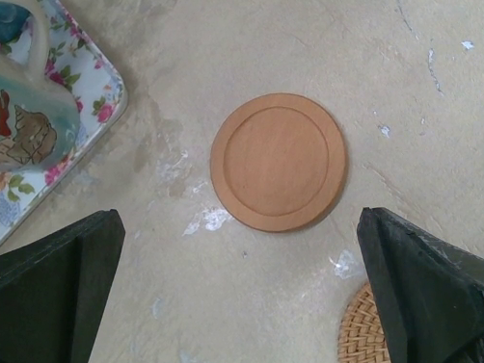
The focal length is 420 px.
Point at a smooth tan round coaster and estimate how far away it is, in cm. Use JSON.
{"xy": [279, 146], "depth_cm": 26.8}
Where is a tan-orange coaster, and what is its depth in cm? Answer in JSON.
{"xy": [355, 347], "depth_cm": 23.5}
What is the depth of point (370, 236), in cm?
14.4
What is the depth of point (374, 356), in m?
0.23
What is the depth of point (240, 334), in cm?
26.0
